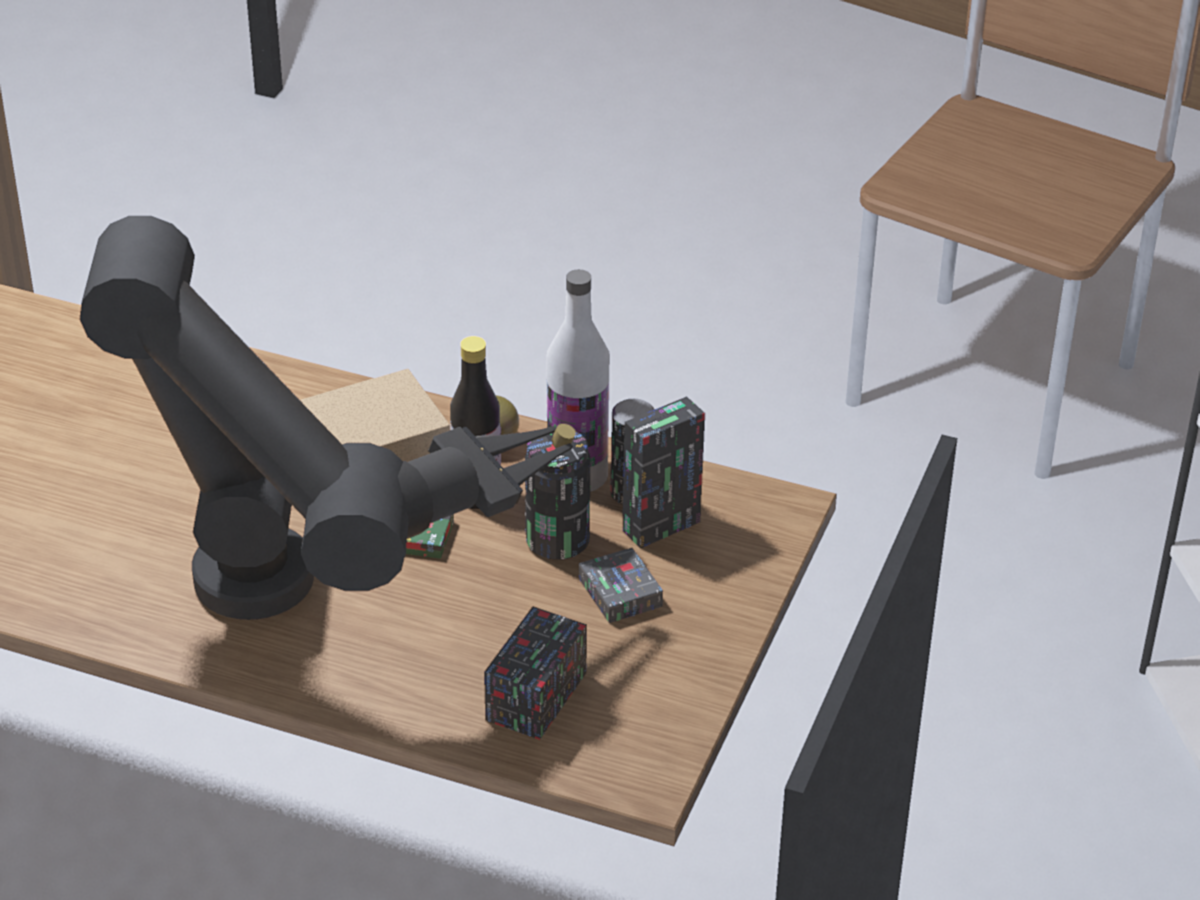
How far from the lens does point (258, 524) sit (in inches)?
112.54

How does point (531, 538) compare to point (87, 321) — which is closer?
point (87, 321)

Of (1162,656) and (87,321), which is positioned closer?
(87,321)

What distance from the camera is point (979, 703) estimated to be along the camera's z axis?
4062 mm

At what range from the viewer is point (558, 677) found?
9.160 ft

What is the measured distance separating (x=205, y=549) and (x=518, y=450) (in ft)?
1.56

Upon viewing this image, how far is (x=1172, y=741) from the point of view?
4.00 meters

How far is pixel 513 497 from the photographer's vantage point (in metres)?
2.75

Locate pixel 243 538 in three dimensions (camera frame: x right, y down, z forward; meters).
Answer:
(-0.405, 0.101, 2.872)

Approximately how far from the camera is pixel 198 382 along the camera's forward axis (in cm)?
266.1

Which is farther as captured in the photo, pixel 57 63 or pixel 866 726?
pixel 57 63

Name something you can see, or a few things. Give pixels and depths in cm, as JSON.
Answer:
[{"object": "jar", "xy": [559, 501], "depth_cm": 296.1}, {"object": "box", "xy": [535, 672], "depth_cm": 276.8}]

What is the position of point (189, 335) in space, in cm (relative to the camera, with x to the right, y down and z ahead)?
(-43.3, -12.1, 266.5)

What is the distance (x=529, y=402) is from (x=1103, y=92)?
165.2 centimetres

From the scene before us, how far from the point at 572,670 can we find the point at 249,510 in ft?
1.33

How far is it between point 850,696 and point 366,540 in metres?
0.55

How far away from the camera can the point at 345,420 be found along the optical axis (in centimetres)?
309.9

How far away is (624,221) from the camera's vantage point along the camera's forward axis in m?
5.11
